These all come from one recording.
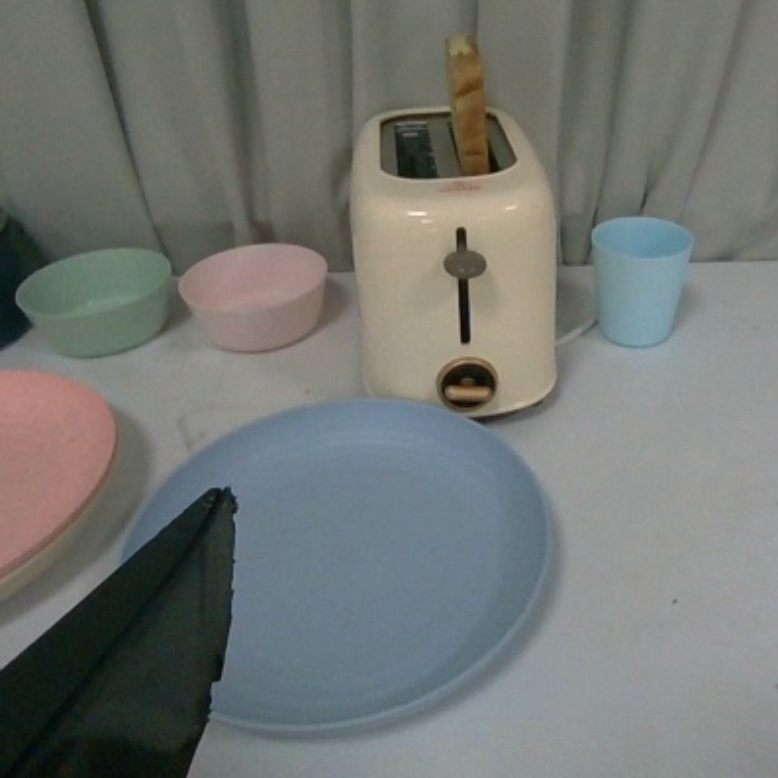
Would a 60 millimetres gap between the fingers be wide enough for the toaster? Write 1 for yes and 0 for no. 0
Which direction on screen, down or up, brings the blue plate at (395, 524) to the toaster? Up
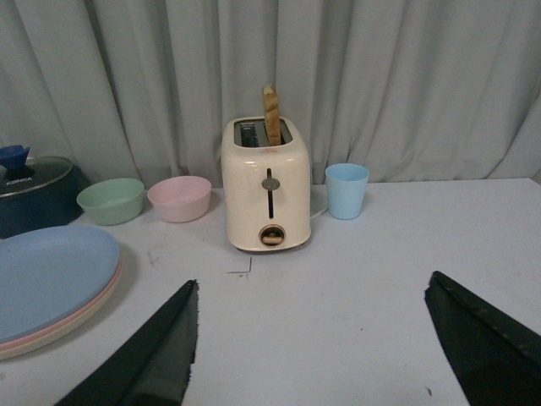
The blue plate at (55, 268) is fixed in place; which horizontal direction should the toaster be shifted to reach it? Left
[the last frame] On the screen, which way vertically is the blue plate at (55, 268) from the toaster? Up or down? Down
